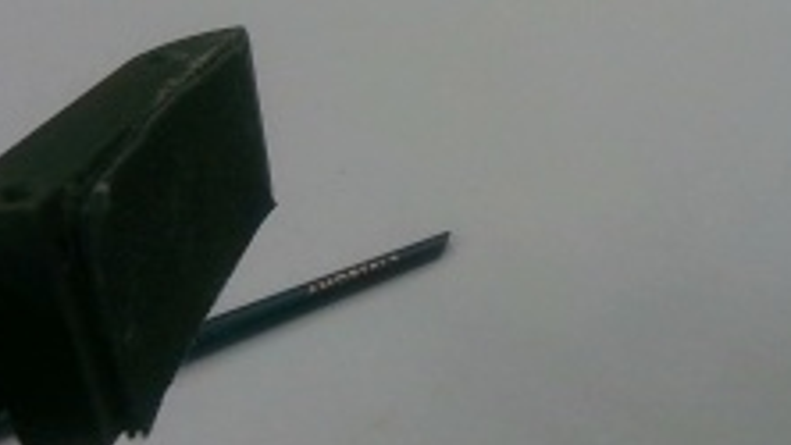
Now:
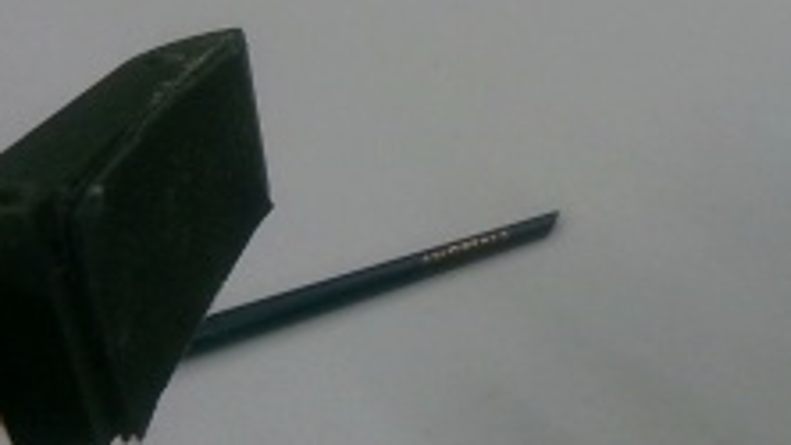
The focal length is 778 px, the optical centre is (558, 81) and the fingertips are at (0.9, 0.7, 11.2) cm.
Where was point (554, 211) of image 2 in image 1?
[445, 232]
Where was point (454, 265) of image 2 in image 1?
[341, 294]
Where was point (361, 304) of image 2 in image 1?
[249, 340]
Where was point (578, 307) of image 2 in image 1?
[477, 323]
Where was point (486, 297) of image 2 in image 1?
[379, 322]
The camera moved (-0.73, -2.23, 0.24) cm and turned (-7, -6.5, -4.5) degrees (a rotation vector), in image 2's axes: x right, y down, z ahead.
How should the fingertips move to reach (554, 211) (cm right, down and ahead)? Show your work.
Match in image 1: (445, 232)
Lens distortion: small
Corrected for the turn = (445, 232) rotated by (7, 6.5, 4.5) degrees = (528, 129)
Parallax in y = 129 - 211 = -82 px
Pixels from centre = 129 - 81 = 48 px
Depth = (focal length × move down - pixels from centre × move ahead) / parallax = (778 × (-2.23) - 48 × 0.24) / (-82) = (-1734.94 - 11.52) / (-82) = -1746.46 / (-82) = 21.3 cm
Right of the camera = (x - centre x) × depth / focal length = (554 - 558) × 21.3 / 778 = -0.1 cm
Down from the camera = (y - centre y) × depth / focal length = (211 - 81) × 21.3 / 778 = 3.6 cm
From the fingertips = (right, down, depth) - fingertips = (-0.1, 3.6, 21.3) - (0.9, 0.7, 11.2) = (-1.0, 2.9, 10.1) cm
Between the fingers? no
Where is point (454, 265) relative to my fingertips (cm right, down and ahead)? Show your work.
Match in image 1: (341, 294)
Lens distortion: small
Corrected for the turn = (341, 294) rotated by (7, 6.5, 4.5) degrees = (426, 177)
Parallax in y = 177 - 265 = -88 px
Pixels from centre = 177 - 81 = 96 px
Depth = (focal length × move down - pixels from centre × move ahead) / parallax = (778 × (-2.23) - 96 × 0.24) / (-88) = (-1734.94 - 23.04) / (-88) = -1757.98 / (-88) = 20.0 cm
Right of the camera = (x - centre x) × depth / focal length = (454 - 558) × 20.0 / 778 = -2.7 cm
Down from the camera = (y - centre y) × depth / focal length = (265 - 81) × 20.0 / 778 = 4.7 cm
From the fingertips = (right, down, depth) - fingertips = (-2.7, 4.7, 20.0) - (0.9, 0.7, 11.2) = (-3.6, 4.0, 8.8) cm
Between the fingers? no
